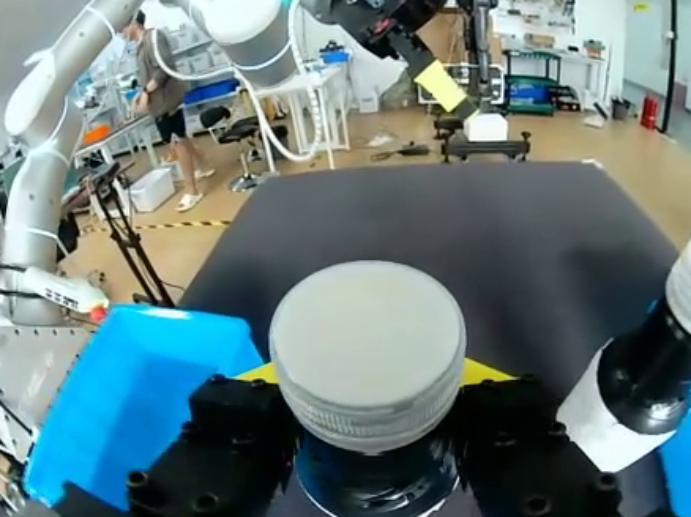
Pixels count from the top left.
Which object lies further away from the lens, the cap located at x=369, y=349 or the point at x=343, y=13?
The point at x=343, y=13.
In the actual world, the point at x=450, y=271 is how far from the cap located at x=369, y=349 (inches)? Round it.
Around 12 in.
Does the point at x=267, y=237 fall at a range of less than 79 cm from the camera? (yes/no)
Yes.
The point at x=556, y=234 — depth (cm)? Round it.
Around 38 cm.
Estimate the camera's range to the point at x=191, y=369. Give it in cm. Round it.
Around 30 cm.
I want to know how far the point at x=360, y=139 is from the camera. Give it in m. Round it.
Around 2.97 m.
